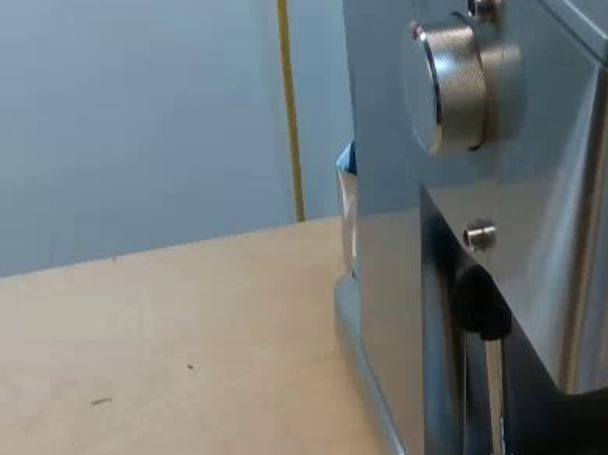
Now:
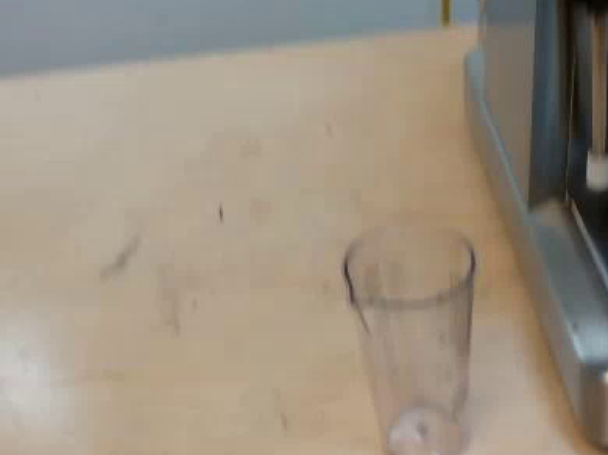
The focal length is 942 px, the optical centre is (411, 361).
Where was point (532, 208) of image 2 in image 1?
out of view
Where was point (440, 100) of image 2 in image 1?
[309, 318]
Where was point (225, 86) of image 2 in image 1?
[65, 312]
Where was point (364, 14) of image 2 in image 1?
[208, 152]
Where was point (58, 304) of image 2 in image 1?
out of view
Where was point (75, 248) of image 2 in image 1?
out of view
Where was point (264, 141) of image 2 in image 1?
[116, 385]
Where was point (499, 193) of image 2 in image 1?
out of view
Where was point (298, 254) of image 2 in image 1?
out of view
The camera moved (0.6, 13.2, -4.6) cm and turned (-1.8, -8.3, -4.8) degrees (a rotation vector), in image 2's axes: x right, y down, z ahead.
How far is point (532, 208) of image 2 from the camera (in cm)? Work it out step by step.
Same point in image 1: out of view, so can't triangulate
Depth by eye ~ 48.3 cm
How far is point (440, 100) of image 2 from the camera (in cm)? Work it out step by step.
Same point in image 1: (309, 318)
Lens distortion: small
Without the rotation = (309, 318) rotated by (1.8, 8.3, 4.8) degrees = (451, 286)
Disparity in y = 286 - 100 = 186 px
Pixels from centre = 286 - 361 = -75 px
Depth = (focal length * move down - pixels from centre * move ahead) / disparity = (942 * 13.2 - (-75) * (-4.6)) / 186 = (12434.4 - 345) / 186 = 12089.4 / 186 = 65.0 cm
